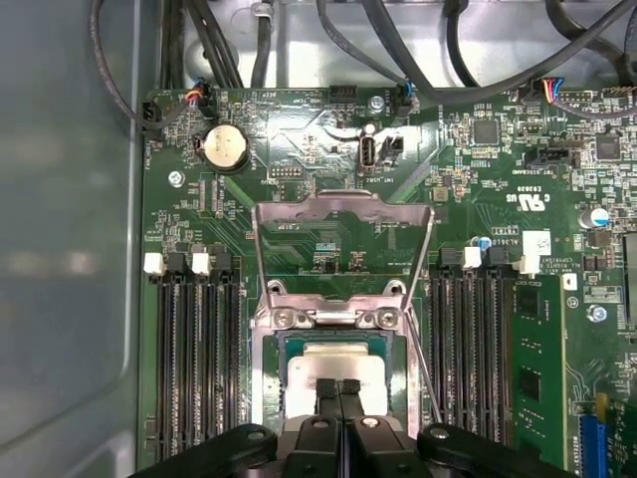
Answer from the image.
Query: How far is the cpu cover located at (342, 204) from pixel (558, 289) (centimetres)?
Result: 9.1 centimeters
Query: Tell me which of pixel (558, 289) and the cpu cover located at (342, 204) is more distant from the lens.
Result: pixel (558, 289)
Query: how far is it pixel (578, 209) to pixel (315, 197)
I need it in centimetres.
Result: 13.7 centimeters
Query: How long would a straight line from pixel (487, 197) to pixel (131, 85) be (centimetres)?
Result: 17.2 centimeters
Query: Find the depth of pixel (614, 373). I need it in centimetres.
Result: 17.8 centimeters
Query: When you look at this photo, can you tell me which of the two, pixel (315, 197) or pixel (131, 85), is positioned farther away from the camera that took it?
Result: pixel (131, 85)
